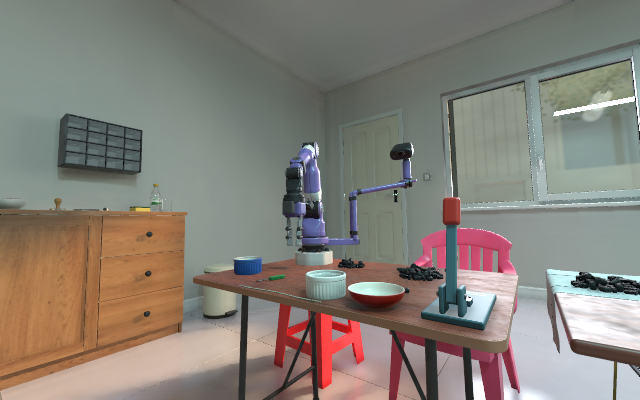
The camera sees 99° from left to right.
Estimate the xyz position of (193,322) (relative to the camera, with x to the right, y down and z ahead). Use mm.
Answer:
(-925, 896, 2005)

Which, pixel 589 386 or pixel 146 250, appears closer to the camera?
pixel 589 386

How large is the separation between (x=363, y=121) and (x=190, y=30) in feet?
6.960

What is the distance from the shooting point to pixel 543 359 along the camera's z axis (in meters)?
1.398

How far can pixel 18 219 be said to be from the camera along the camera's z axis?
126.3 centimetres

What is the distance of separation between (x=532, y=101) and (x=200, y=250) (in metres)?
3.331

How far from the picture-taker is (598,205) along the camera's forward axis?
2.189 meters

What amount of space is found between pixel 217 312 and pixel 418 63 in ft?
10.827

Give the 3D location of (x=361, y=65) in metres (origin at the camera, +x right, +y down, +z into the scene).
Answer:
(0.504, -1.635, 3.333)

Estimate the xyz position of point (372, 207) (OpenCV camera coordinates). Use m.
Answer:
(0.662, 0.095, 3.457)

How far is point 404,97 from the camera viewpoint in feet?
10.740

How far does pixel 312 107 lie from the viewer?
377.2 centimetres

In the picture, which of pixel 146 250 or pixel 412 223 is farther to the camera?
pixel 412 223

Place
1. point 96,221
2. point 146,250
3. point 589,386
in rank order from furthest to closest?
1. point 146,250
2. point 96,221
3. point 589,386

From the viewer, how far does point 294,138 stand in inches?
135.31

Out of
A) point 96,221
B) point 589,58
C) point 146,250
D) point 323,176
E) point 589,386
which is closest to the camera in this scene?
point 589,386

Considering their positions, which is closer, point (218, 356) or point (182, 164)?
point (218, 356)

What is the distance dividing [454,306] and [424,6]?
2810 millimetres

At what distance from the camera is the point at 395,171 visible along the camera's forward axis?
10.817 ft

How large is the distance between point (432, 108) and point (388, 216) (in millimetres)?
1322

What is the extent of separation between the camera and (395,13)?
98.54 inches

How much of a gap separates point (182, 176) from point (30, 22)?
122.3 cm

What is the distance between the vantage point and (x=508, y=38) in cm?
266.7
